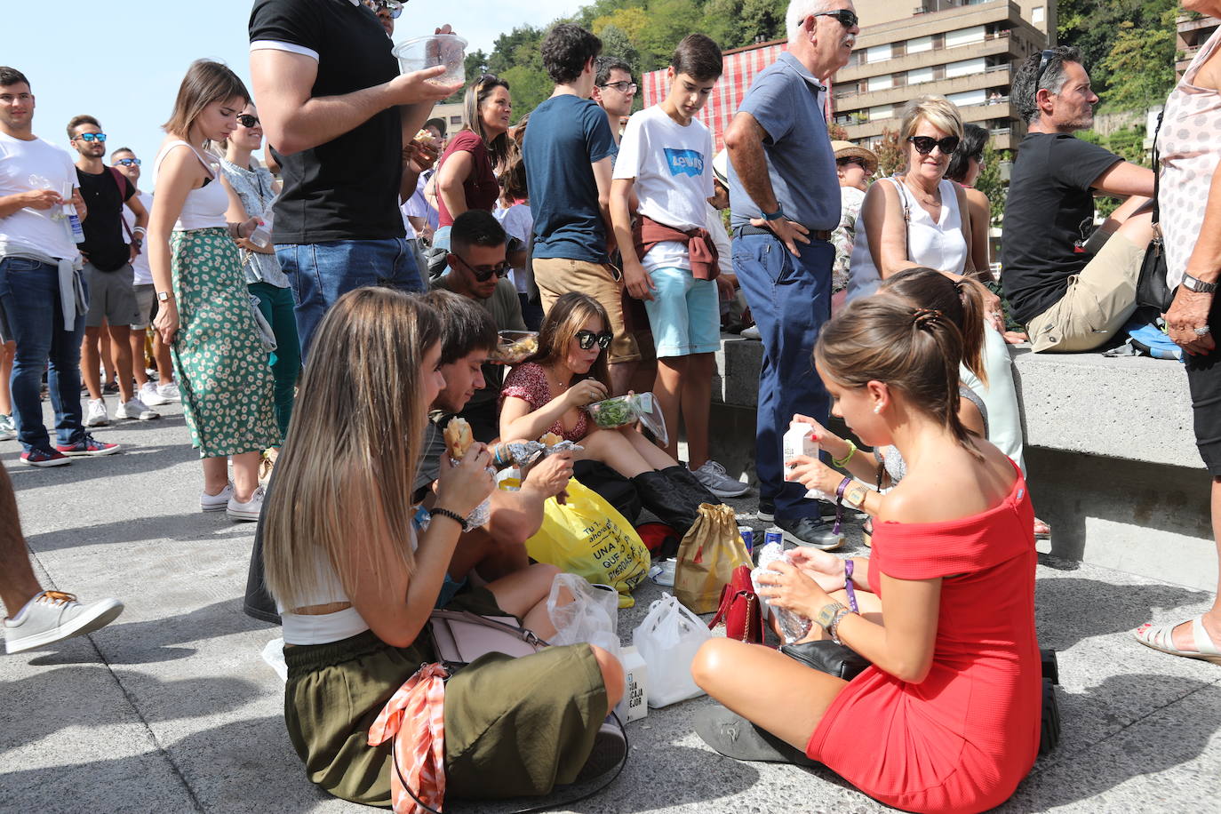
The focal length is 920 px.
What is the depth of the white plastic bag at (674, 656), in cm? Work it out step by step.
Edge pixels: (665, 592), (664, 706)
Real span ~ 32.7 cm
Apparent span = sqrt((665 - 664)**2 + (706 - 592)**2) = 114 px
Depth = focal length * real span / apparent span = 920 * 32.7 / 114 = 263.9 cm
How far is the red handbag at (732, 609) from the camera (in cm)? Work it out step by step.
Edge pixels: (742, 565), (742, 641)
Real span ~ 22.7 cm
Apparent span = 641 - 565 = 76 px
Depth = focal length * real span / apparent span = 920 * 22.7 / 76 = 274.8 cm
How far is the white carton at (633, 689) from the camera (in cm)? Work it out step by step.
Edge pixels: (632, 645), (631, 722)
Real span ~ 20.9 cm
Apparent span = sqrt((632 - 631)**2 + (722 - 645)**2) = 77 px
Depth = focal length * real span / apparent span = 920 * 20.9 / 77 = 249.7 cm
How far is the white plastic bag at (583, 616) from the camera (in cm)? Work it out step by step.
Edge pixels: (556, 574), (617, 658)
Real span ~ 31.1 cm
Apparent span = sqrt((617 - 556)**2 + (658 - 574)**2) = 104 px
Depth = focal length * real span / apparent span = 920 * 31.1 / 104 = 275.1 cm
